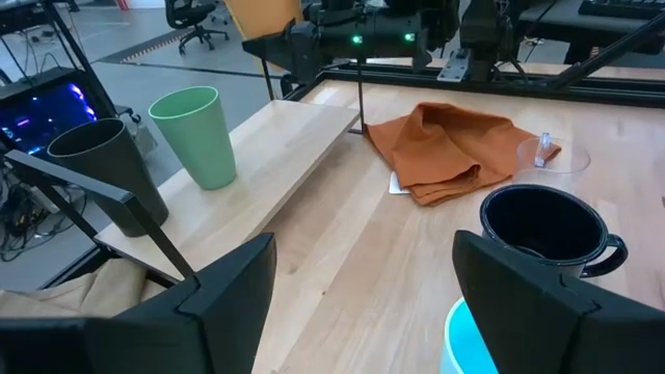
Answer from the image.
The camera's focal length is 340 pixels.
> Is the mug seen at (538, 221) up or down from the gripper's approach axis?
down
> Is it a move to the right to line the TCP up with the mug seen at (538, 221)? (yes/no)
yes
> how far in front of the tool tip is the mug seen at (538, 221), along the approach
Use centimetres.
23
